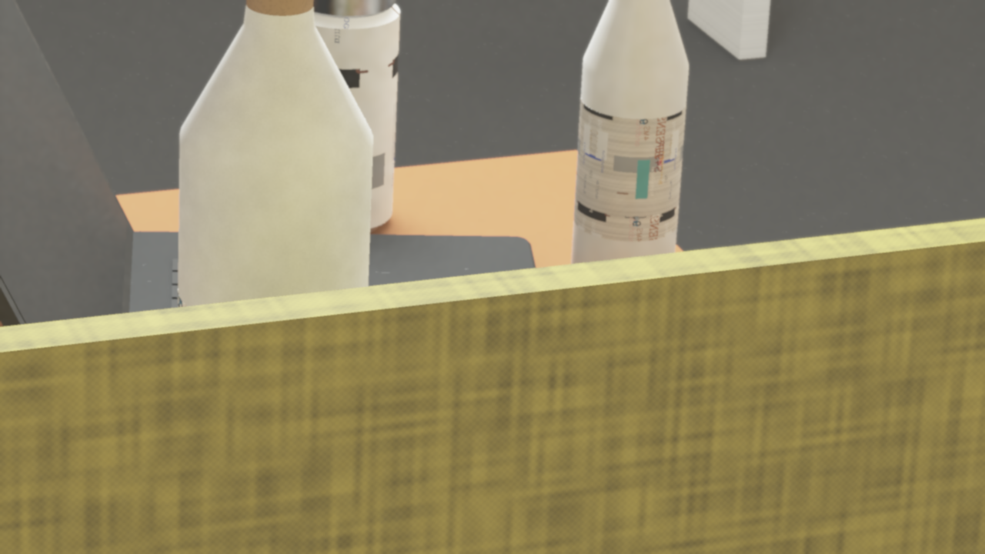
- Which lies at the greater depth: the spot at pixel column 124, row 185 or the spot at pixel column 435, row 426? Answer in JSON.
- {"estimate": "spot at pixel column 124, row 185"}
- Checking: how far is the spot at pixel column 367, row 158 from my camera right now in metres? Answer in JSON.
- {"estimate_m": 1.57}
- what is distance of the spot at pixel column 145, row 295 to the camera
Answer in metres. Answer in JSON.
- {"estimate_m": 1.94}
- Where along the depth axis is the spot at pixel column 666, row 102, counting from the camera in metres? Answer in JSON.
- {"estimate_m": 1.95}
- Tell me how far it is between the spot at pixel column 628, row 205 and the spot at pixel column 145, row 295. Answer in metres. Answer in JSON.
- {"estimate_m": 0.28}
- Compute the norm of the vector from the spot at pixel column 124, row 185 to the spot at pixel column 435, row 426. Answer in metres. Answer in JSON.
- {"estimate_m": 2.89}
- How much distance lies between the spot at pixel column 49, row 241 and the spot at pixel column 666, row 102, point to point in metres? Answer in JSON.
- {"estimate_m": 0.37}
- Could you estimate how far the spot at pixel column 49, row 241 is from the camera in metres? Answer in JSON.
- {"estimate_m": 1.80}
